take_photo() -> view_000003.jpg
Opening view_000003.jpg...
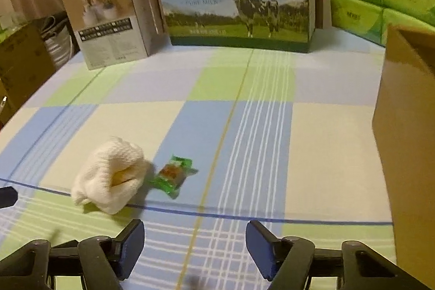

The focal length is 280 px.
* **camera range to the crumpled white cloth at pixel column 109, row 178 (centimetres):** 24
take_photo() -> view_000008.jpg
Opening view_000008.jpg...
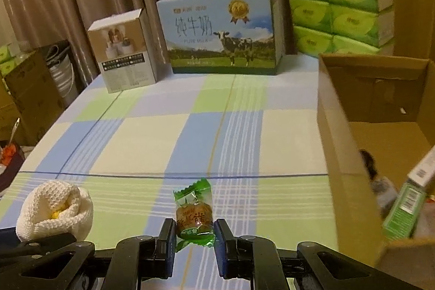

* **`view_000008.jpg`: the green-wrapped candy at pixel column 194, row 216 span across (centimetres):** 2
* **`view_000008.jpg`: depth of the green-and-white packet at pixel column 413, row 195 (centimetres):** 24
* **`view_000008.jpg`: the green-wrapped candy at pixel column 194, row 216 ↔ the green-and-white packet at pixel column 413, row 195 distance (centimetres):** 27
